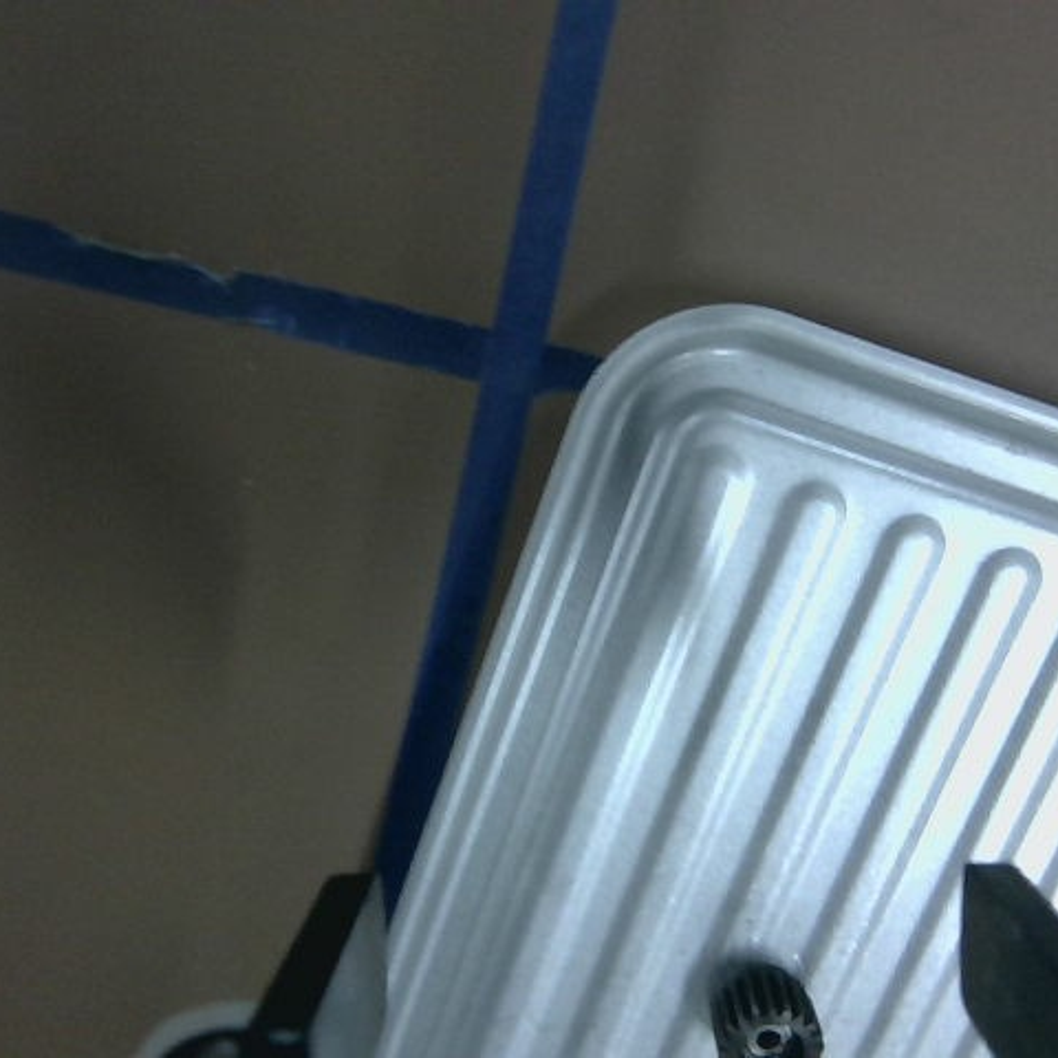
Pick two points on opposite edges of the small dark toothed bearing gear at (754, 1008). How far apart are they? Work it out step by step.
Actual size ≈ 2.1 cm
Opposite edges: (710, 1008), (814, 1008)
Size in the image = 814 - 710 = 104 px
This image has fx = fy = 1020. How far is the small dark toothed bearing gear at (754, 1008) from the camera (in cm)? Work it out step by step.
Depth = focal length * actual size / size in the image = 1020 * 2.1 / 104 = 20.6 cm
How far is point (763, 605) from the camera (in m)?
0.195
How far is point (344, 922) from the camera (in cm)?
13.0
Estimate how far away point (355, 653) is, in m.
0.197
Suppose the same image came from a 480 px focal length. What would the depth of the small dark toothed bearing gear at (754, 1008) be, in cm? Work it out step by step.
Depth = focal length * actual size / size in the image = 480 * 2.1 / 104 = 9.7 cm
